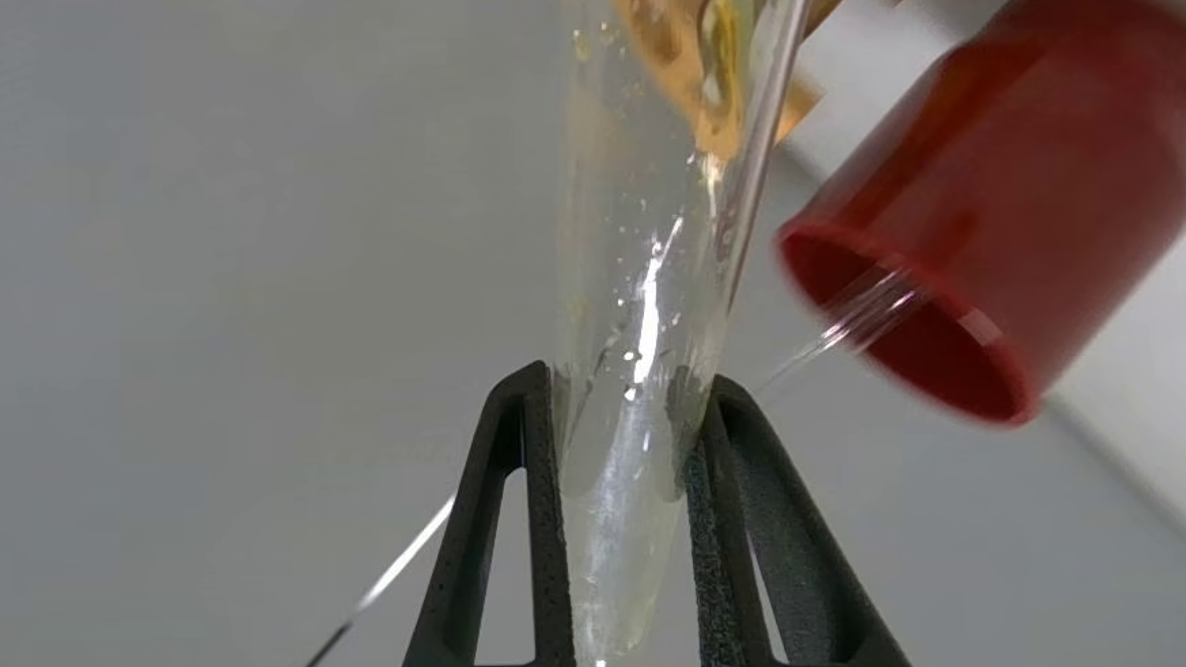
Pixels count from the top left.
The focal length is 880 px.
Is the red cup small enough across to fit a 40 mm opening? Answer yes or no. no
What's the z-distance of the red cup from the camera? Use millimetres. 198 mm
